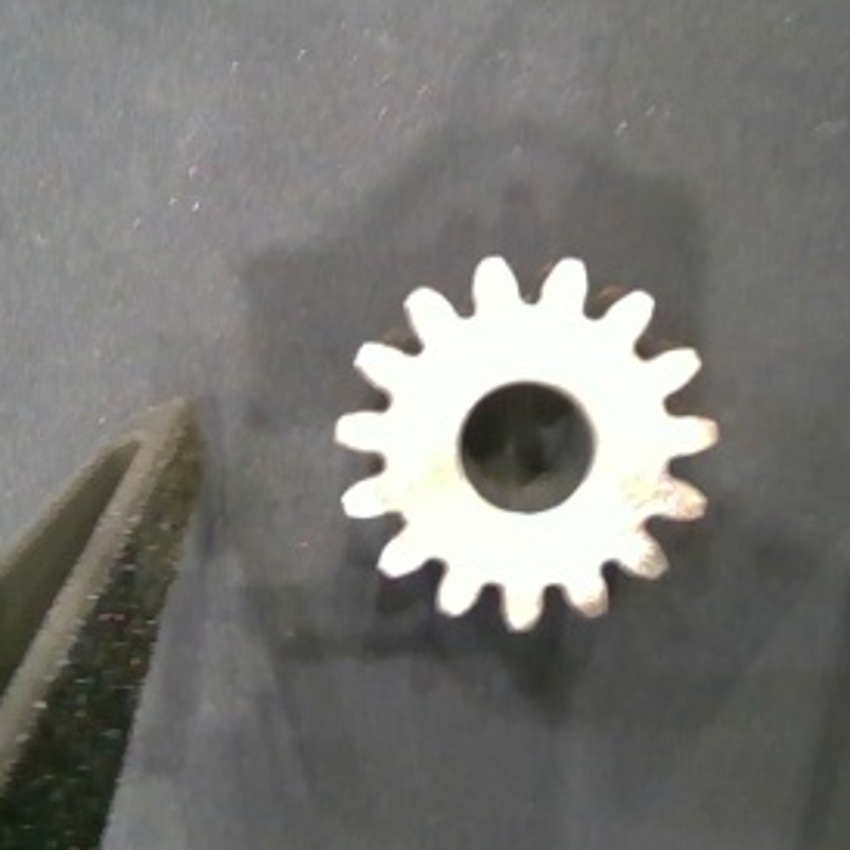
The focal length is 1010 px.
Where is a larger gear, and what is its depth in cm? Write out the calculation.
Location: (519, 348)
Opposite edges: (342, 443), (711, 443)
Apparent span = 711 - 342 = 369 px
Real span ≈ 4.0 cm
Distance from the camera = focal length · real span / apparent span = 1010 · 4.0 / 369 = 10.9 cm
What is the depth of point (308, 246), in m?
0.132
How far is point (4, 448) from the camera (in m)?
0.137
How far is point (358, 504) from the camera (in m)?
0.110
